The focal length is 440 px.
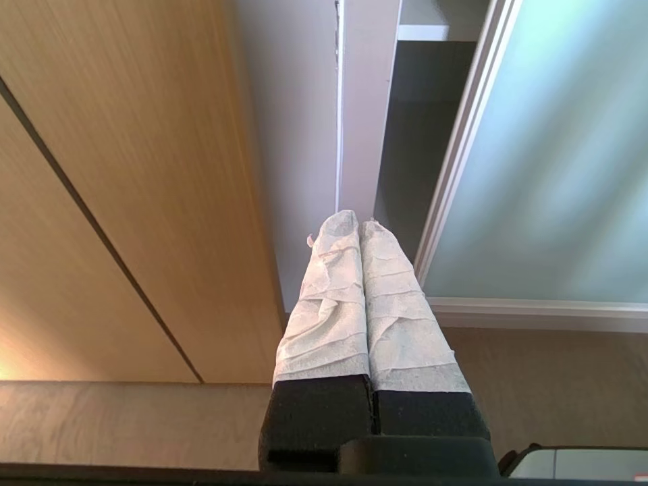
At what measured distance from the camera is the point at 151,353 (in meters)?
0.616

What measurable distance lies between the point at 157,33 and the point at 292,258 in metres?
0.427

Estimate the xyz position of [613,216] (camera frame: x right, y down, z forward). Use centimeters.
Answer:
(41.1, -3.8, 63.2)

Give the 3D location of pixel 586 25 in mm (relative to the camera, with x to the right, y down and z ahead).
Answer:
(235, -196, 402)

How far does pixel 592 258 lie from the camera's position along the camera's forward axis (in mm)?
725

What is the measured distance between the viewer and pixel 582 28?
15.89 inches

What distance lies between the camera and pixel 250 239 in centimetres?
41.4

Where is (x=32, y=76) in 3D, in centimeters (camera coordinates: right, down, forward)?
(-18.2, -10.4, 27.0)

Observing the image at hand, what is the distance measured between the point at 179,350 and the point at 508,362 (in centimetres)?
59.4

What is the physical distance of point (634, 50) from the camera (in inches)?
16.73

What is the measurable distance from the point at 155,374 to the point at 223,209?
42.6 centimetres

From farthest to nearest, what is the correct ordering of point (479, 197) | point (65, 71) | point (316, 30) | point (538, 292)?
point (538, 292) > point (479, 197) > point (316, 30) > point (65, 71)

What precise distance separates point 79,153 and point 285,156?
21.8 centimetres

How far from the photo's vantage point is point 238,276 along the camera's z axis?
18.27 inches

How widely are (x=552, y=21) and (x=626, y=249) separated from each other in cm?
46.0

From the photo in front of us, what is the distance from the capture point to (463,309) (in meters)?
0.843

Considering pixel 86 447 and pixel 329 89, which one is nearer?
pixel 329 89

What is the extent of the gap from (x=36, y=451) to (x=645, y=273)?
1067 mm

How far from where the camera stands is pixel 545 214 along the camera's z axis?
2.050ft

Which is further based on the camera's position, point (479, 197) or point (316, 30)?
point (479, 197)

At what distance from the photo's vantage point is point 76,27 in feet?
0.813

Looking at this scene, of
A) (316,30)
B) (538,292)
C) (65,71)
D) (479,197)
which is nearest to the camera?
(65,71)
